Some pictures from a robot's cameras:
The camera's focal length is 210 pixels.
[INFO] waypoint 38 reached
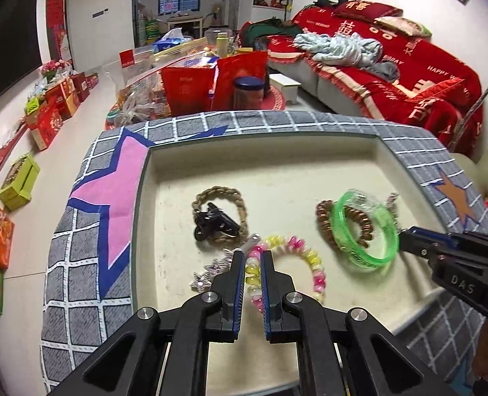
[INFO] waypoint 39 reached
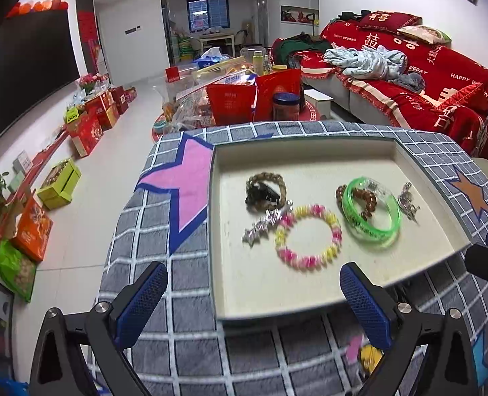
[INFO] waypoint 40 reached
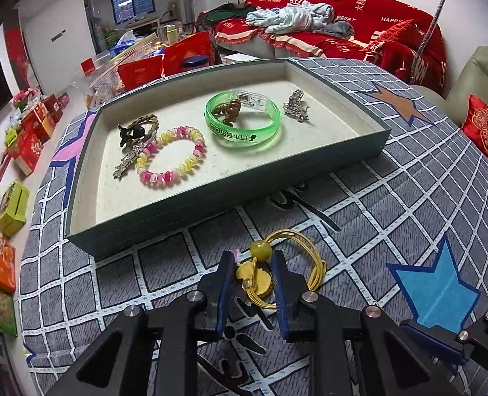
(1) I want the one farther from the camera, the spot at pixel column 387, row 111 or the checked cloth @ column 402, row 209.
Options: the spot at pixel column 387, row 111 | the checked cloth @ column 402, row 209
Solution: the spot at pixel column 387, row 111
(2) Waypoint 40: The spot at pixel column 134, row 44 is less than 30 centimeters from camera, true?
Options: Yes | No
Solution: No
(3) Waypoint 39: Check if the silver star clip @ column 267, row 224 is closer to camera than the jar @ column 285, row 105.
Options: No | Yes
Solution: Yes
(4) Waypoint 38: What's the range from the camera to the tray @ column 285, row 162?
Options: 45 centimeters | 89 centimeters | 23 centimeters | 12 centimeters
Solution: 23 centimeters
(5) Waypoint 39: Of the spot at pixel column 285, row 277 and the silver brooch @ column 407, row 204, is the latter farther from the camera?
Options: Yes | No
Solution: Yes
